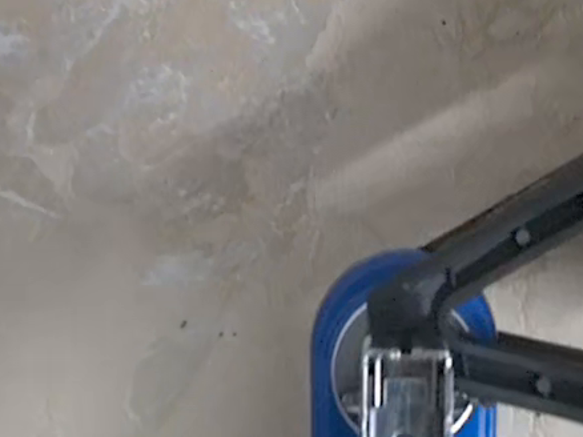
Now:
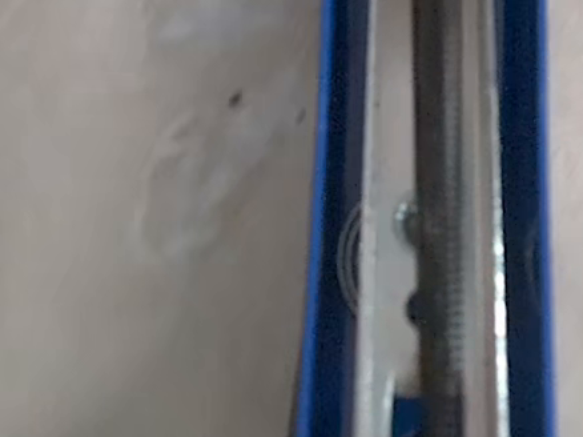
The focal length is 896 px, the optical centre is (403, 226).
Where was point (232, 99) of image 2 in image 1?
[181, 324]
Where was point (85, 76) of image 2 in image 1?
[98, 311]
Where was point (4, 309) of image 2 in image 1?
out of view
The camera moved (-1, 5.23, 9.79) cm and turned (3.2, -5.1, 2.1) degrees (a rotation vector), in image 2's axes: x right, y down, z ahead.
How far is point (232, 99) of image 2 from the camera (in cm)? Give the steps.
In image 1: (181, 324)
Lens distortion: small, but non-square pixels can throw off triangulation
Estimated depth ≈ 12.3 cm
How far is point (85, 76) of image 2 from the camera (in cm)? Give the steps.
In image 1: (98, 311)
Lens distortion: small, but non-square pixels can throw off triangulation
Estimated depth ≈ 12.1 cm
